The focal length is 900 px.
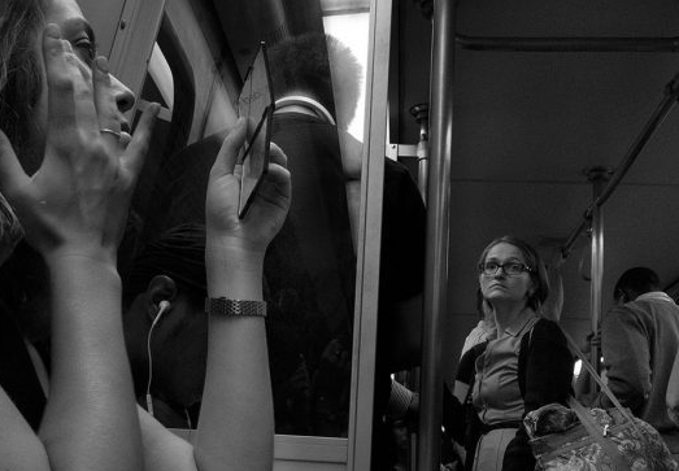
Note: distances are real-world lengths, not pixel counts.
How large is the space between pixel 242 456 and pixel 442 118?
0.98 meters

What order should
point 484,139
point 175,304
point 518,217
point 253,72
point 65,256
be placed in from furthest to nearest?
point 518,217, point 484,139, point 175,304, point 253,72, point 65,256

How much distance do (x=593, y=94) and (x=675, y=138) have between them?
88 centimetres

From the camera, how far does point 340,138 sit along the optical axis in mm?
1878

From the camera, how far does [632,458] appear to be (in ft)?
6.95

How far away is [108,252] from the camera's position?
81cm

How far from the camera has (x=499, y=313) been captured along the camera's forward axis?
8.99 feet

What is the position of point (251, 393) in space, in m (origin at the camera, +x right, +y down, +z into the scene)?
(-0.11, 0.19, 1.07)

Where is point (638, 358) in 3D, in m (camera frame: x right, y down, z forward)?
(1.09, 0.45, 3.29)

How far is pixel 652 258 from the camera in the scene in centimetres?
854

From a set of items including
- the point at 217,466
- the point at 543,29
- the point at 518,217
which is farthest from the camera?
the point at 518,217

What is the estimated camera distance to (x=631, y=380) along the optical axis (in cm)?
326

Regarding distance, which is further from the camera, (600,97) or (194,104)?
(600,97)

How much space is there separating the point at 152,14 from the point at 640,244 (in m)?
7.19

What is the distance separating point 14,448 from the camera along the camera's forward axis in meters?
0.63

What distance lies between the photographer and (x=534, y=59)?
4.87 metres

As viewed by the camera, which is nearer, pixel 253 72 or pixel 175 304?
pixel 253 72

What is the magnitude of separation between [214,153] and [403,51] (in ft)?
5.58

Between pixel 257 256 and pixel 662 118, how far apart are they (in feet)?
12.9

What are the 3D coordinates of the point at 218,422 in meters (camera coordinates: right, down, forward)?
(-0.14, 0.22, 1.06)

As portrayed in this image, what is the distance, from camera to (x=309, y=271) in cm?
187

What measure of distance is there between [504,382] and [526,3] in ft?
8.05

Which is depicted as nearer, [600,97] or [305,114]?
[305,114]
